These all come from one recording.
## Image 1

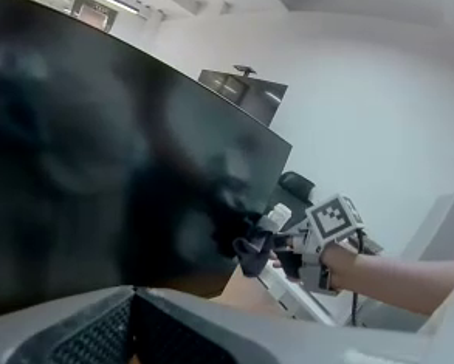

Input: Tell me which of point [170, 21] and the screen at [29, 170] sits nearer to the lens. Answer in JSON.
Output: {"estimate": "screen at [29, 170]"}
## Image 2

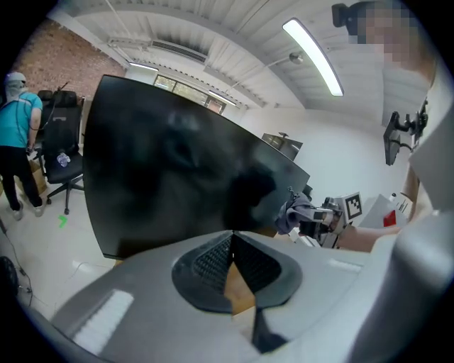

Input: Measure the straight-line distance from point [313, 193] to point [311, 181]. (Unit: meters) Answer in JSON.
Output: {"estimate_m": 0.25}
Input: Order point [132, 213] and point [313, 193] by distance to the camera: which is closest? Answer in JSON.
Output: {"estimate": "point [132, 213]"}
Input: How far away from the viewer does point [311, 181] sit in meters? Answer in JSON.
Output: {"estimate_m": 1.73}
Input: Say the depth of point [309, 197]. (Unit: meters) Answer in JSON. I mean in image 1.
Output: {"estimate_m": 2.11}
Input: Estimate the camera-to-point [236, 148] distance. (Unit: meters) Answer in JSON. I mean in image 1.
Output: {"estimate_m": 0.35}
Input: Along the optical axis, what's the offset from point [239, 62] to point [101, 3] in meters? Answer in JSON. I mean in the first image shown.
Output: {"estimate_m": 0.80}
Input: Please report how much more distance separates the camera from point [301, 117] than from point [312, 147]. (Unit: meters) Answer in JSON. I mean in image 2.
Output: {"estimate_m": 0.31}
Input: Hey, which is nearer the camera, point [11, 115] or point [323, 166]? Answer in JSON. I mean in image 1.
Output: {"estimate": "point [11, 115]"}
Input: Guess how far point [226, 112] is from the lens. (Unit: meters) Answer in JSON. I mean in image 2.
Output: {"estimate_m": 4.64}
